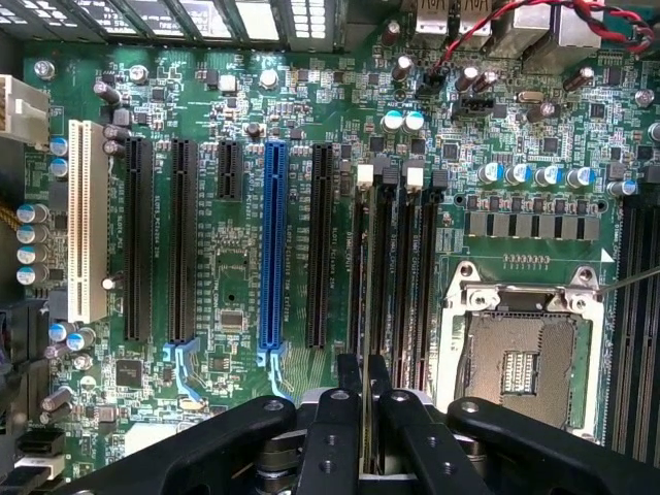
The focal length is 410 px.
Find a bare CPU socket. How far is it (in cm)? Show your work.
Pixel: (520, 355)
Endpoints: (439, 339), (599, 351)
Apparent span = √((599 − 439)² + (351 − 339)²) = 160 px
Real span ≈ 7.6 cm
Distance = focal length × real span / apparent span = 410 × 7.6 / 160 = 19.5 cm
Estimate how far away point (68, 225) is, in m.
0.184
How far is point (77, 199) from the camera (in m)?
0.170
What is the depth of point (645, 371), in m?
0.189
